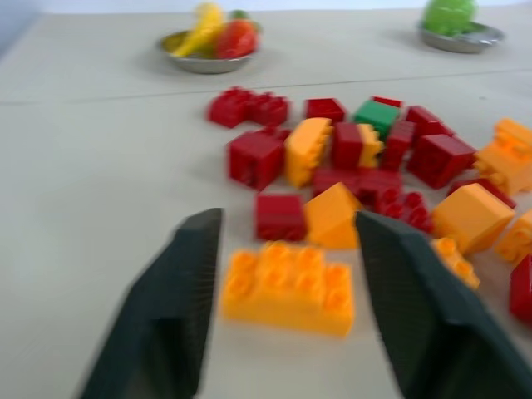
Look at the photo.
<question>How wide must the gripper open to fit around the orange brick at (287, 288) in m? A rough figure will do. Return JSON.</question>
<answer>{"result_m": 0.04}</answer>
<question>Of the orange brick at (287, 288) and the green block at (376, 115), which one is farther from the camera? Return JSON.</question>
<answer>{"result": "green block"}</answer>
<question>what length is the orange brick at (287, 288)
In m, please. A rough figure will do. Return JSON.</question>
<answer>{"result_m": 0.06}</answer>
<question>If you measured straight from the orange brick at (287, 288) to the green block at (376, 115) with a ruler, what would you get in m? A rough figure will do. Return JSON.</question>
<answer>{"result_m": 0.19}</answer>
